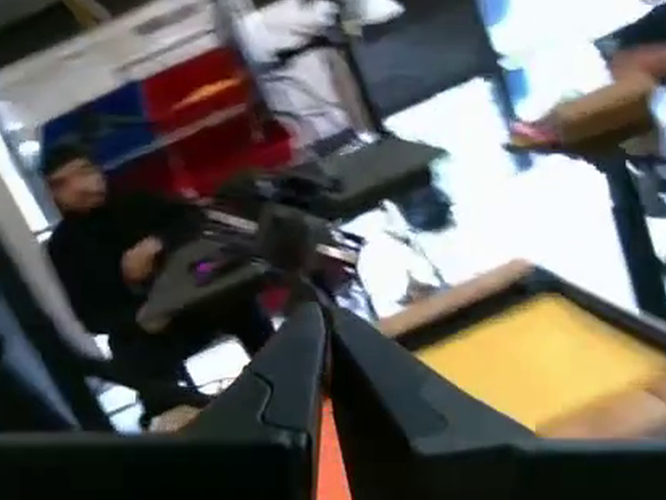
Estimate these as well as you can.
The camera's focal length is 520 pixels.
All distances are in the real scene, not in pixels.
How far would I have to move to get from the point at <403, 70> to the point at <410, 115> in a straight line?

roughly 0.27 m

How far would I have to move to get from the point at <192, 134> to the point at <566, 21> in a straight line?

roughly 2.25 m

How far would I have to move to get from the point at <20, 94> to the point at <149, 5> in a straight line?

roughly 0.98 m

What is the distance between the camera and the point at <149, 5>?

roughly 2.99 m

